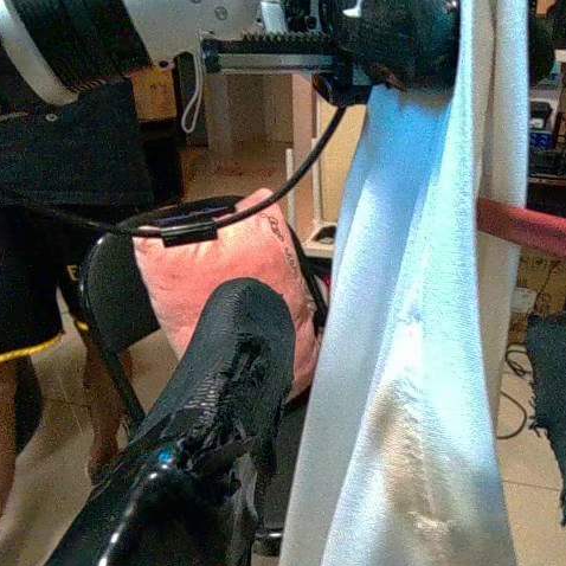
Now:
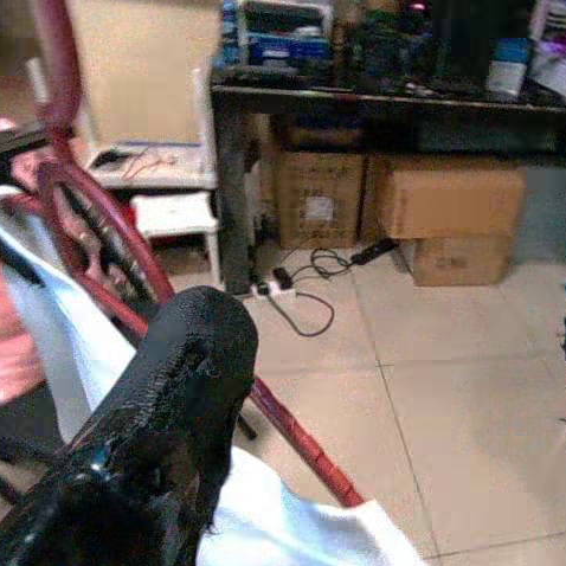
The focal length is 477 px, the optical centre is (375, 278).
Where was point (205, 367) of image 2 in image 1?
on the gripper
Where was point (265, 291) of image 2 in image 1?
hidden
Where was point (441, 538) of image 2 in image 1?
out of view
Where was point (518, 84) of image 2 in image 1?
out of view
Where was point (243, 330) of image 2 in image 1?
on the gripper
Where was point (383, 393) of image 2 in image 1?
out of view
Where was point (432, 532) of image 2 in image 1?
out of view
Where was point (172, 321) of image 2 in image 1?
on the gripper
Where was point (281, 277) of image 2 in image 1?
hidden
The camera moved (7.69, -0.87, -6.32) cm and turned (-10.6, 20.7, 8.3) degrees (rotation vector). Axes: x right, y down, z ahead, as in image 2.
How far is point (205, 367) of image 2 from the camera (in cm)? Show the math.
Match in image 1: it moves with the camera, so can't triangulate
Estimated depth ~ 7.3 cm
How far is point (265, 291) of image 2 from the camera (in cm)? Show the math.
Match in image 1: hidden, so can't triangulate
Estimated depth ~ 145.7 cm
